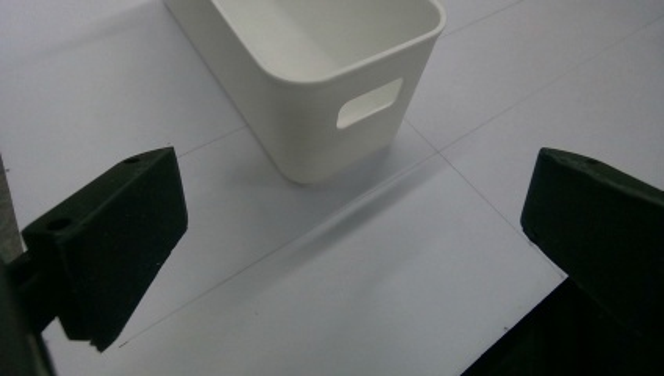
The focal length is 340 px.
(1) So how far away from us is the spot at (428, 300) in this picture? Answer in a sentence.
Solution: From where the picture was taken, the spot at (428, 300) is about 189 millimeters away.
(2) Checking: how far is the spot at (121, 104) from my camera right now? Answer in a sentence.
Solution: The spot at (121, 104) is at a depth of 250 millimeters.
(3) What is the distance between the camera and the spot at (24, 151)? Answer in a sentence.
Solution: In this image, the depth of the spot at (24, 151) is roughly 225 millimeters.
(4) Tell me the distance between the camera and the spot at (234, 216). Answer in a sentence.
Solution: The depth of the spot at (234, 216) is 208 millimeters.
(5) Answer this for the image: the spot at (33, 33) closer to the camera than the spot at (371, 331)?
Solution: no
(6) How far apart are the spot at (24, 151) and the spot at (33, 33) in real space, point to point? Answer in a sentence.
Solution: The spot at (24, 151) and the spot at (33, 33) sit about 129 millimeters from each other.
